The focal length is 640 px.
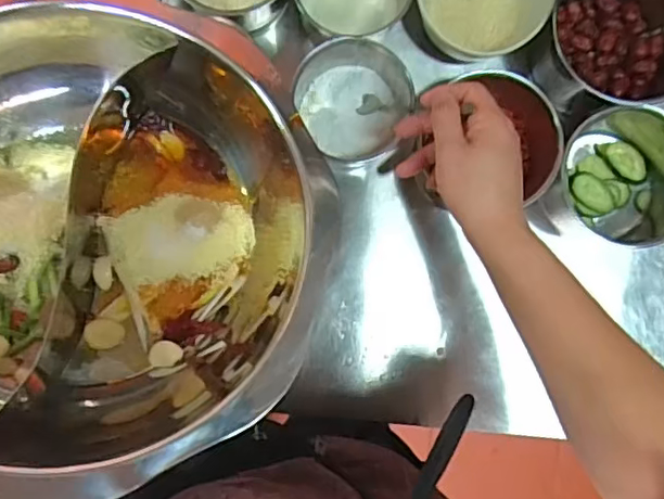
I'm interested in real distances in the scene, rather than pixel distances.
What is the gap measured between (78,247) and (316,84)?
30.9 cm

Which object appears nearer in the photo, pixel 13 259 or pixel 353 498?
pixel 353 498

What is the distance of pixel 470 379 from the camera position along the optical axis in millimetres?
683

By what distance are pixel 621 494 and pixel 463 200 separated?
0.236 m

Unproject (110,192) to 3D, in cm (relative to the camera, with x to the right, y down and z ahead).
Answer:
(-18.5, -4.8, 53.2)

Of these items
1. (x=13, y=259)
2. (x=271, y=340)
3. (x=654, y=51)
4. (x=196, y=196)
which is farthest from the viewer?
(x=654, y=51)

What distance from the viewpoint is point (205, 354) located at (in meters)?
0.504

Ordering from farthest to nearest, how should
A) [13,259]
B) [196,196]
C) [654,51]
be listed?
1. [654,51]
2. [196,196]
3. [13,259]

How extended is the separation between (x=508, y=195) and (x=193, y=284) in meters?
0.263

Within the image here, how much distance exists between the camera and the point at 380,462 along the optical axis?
51.3cm

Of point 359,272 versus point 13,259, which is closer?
point 13,259

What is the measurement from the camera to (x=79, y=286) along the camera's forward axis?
509 mm

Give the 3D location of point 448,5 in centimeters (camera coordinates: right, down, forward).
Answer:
(12.3, -25.6, 67.0)

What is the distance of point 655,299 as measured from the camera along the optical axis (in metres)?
0.684

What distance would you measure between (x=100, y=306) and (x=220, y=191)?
5.37 inches

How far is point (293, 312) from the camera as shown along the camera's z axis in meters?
0.445

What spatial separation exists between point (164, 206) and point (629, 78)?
1.660 feet

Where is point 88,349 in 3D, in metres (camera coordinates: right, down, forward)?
(-0.192, 0.079, 0.501)

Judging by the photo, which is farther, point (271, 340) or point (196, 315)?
point (196, 315)

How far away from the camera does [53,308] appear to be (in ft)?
1.637

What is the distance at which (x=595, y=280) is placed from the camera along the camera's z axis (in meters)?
0.696

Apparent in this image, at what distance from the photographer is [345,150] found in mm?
665
